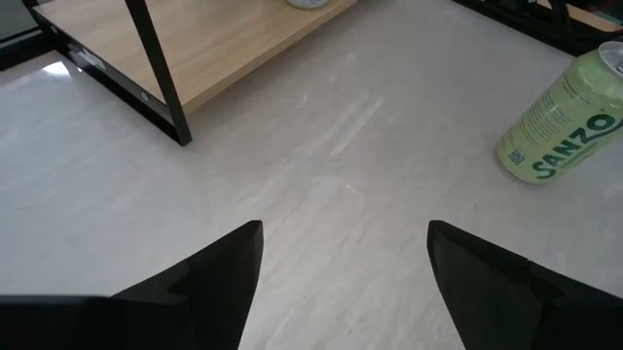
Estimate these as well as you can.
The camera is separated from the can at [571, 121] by 0.245 meters.
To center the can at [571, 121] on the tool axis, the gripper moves 0.192 meters to the right and 0.014 meters up.
